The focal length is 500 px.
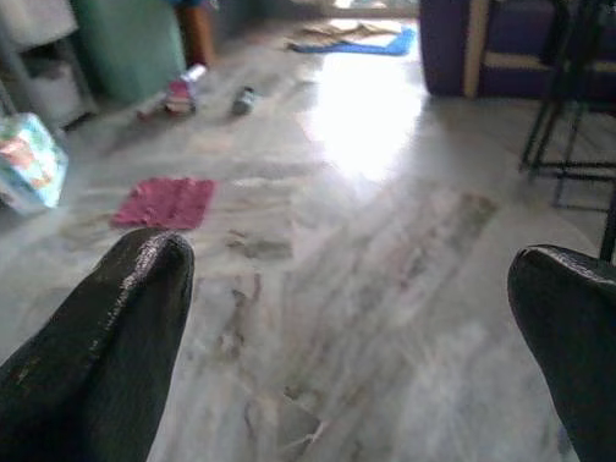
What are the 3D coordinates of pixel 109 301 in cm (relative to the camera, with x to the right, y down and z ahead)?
(-2.7, 1.0, 7.0)

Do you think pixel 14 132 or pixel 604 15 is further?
pixel 14 132

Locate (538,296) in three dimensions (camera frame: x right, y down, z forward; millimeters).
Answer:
(43, 12, 91)

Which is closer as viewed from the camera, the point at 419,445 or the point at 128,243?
the point at 128,243

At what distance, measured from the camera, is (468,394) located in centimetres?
83.6

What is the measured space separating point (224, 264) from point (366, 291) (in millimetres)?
334

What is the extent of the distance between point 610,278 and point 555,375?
22 mm

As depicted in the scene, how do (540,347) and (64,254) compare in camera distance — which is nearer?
(540,347)

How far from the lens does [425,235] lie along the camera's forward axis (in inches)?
45.47

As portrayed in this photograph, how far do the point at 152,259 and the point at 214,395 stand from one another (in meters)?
0.859

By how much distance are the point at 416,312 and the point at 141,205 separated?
0.799m

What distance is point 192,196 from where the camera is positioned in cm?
136.6

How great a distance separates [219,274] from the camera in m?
1.118

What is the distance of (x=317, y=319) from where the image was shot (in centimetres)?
99.1

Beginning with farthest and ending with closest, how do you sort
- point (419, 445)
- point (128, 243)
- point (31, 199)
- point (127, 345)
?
point (31, 199)
point (419, 445)
point (128, 243)
point (127, 345)

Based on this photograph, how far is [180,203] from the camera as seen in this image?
1346 millimetres

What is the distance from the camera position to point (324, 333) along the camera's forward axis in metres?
0.965

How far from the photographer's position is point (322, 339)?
3.125ft

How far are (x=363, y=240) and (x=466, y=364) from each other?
0.390 m

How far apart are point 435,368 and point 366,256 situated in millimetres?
320

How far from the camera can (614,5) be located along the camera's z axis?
2.617 feet

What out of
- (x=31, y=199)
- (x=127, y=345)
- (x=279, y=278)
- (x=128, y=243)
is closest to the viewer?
(x=127, y=345)

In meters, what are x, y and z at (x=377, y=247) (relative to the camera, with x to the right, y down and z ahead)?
(0.159, 0.038, 1.137)
